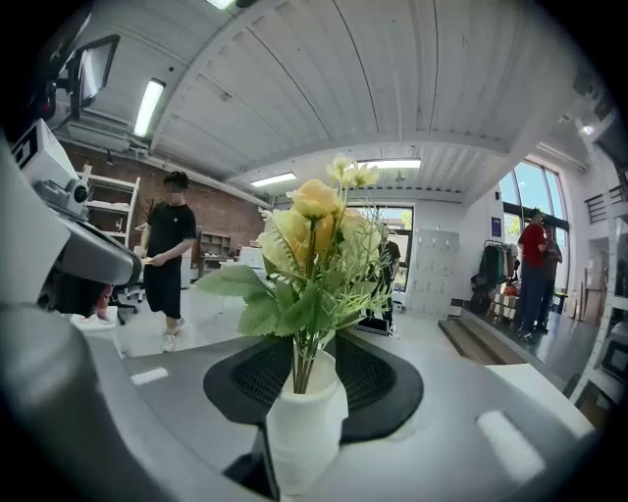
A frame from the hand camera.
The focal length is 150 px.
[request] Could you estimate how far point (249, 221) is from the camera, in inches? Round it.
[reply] The camera is 177 inches from point (249, 221).
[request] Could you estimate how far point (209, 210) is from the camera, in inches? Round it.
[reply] The camera is 129 inches from point (209, 210).
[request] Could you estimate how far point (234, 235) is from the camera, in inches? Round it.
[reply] The camera is 159 inches from point (234, 235).
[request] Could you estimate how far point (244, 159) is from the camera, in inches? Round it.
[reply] The camera is 102 inches from point (244, 159).
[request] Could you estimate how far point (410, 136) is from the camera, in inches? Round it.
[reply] The camera is 56 inches from point (410, 136).
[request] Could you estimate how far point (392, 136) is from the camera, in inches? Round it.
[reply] The camera is 61 inches from point (392, 136).
